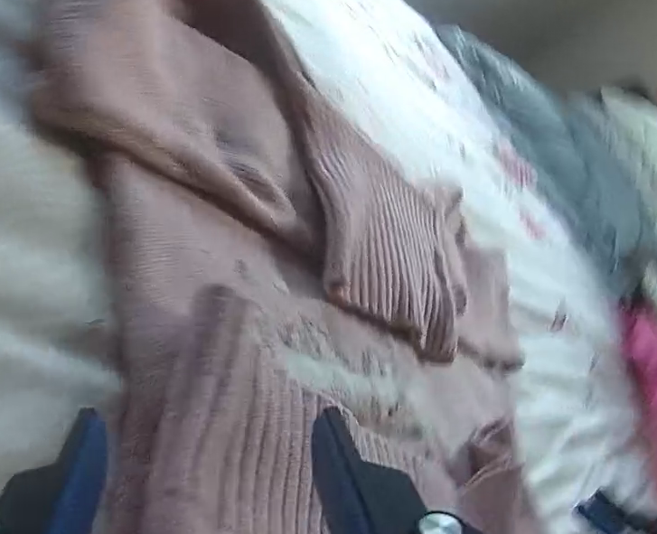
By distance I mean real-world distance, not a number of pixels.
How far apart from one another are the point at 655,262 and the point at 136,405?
1307 mm

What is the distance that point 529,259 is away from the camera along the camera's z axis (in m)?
0.746

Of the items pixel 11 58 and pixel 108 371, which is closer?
pixel 108 371

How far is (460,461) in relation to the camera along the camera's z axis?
0.363 meters

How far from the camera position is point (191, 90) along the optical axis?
27.6cm

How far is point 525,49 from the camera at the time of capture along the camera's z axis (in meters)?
2.206

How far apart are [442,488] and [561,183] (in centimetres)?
111.4

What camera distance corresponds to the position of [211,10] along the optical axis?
318mm

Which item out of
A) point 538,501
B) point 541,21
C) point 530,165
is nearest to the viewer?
point 538,501

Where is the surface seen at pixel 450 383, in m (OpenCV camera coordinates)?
(0.094, 0.085, 0.404)

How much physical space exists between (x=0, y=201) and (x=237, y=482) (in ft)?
0.399

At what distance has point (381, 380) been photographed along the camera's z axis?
296 mm

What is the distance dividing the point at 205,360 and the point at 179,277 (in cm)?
4.3

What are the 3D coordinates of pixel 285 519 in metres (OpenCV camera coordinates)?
(-0.011, 0.076, 0.156)

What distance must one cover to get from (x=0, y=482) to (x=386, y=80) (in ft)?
2.159

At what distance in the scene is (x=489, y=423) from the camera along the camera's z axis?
43.9 centimetres

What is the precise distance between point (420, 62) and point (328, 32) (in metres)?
0.491

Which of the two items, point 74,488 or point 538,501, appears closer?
point 74,488

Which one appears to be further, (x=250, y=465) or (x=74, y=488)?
(x=250, y=465)

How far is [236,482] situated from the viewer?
15.0 cm

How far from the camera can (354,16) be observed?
80.7cm

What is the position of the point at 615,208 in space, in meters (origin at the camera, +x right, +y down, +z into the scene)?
(0.707, -0.144, 1.215)

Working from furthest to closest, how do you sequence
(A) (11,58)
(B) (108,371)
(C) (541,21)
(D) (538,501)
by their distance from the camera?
1. (C) (541,21)
2. (D) (538,501)
3. (A) (11,58)
4. (B) (108,371)
